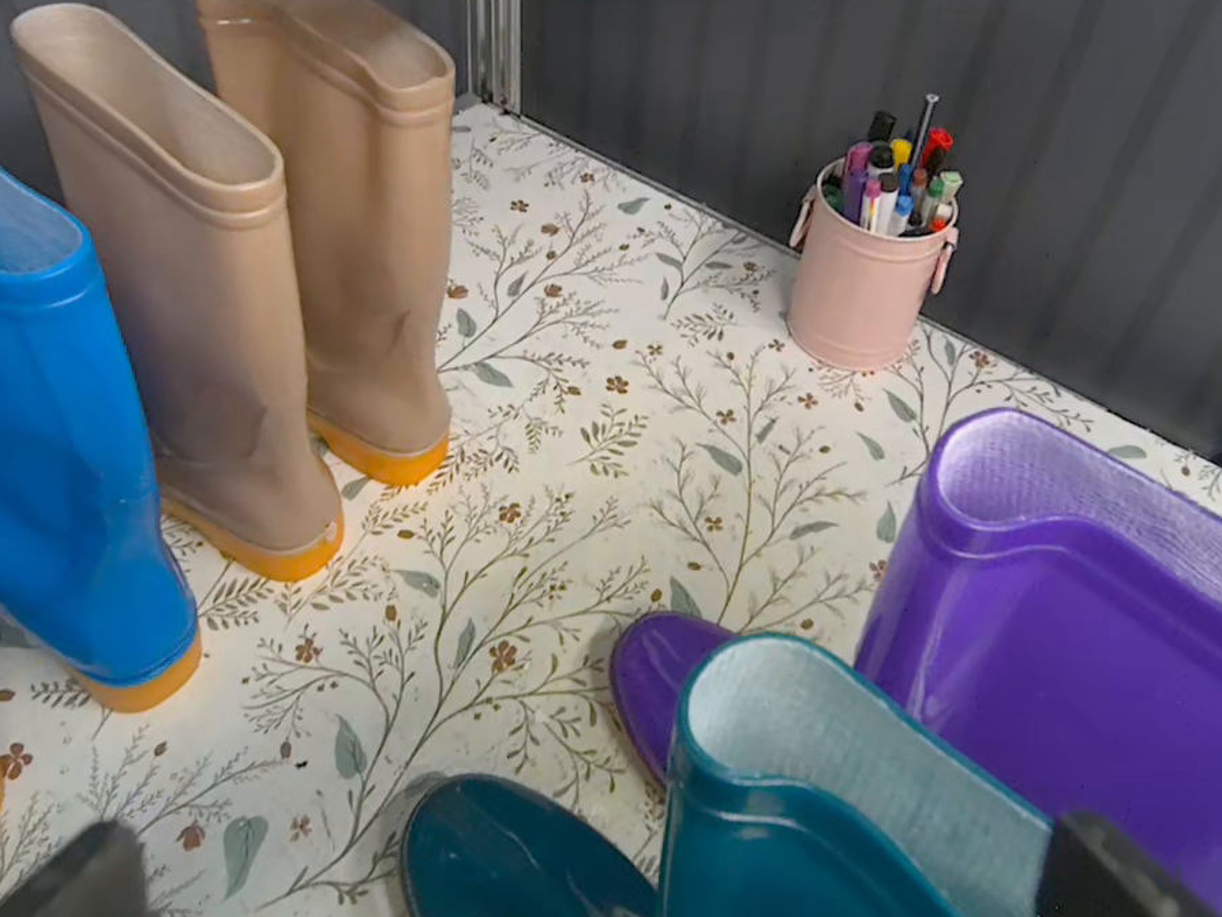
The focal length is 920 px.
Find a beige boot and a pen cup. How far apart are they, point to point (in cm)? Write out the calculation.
Beige boot: pixel (172, 179), depth ≈ 34.5 cm
Pen cup: pixel (863, 281), depth ≈ 62.8 cm
Gap across the image ≈ 34.7 cm
Depth gap = 62.8 - 34.5 = 28.3 cm
Distance = √(gap across the image² + depth gap²) = √(34.7² + 28.3²) = 44.8 cm
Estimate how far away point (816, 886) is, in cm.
19.4
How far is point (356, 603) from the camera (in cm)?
52.0
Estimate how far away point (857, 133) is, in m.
0.743
